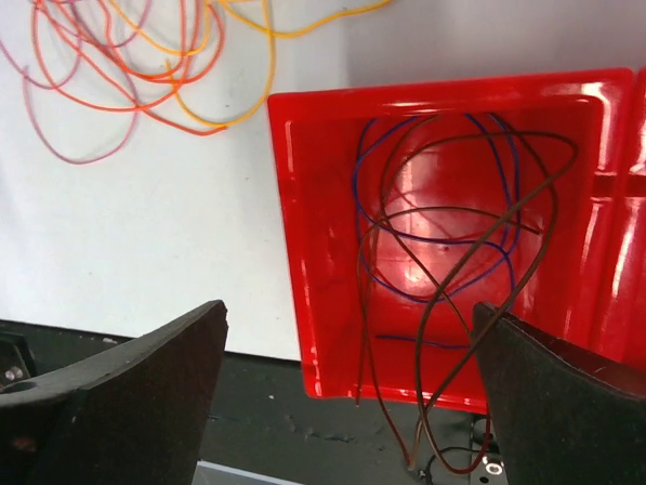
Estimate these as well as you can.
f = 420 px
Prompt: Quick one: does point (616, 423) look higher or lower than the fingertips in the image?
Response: lower

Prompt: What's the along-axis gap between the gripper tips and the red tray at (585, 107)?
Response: 3.8cm

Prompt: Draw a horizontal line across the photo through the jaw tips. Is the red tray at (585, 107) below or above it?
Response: above

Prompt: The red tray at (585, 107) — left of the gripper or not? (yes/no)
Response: no

